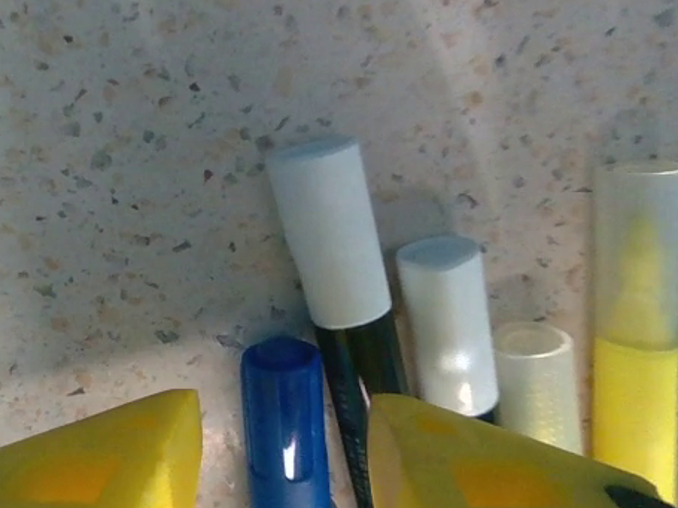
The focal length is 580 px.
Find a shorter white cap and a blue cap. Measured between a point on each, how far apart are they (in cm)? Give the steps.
Shorter white cap: pixel (447, 318), depth ~ 10.2 cm
Blue cap: pixel (282, 413), depth ~ 10.1 cm
Offset in the image plane ~ 3.3 cm
Depth offset = 10.2 - 10.1 = 0.1 cm
Straight-line distance = sqrt(offset in the image plane**2 + depth offset**2) = sqrt(3.3**2 + 0.1**2) = 3.3 cm
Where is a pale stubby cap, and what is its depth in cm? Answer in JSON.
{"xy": [537, 376], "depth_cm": 11.1}
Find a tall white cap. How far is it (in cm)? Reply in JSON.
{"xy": [328, 227], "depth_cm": 9.7}
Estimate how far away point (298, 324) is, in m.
0.114
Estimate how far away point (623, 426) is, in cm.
11.9
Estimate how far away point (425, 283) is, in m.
0.102
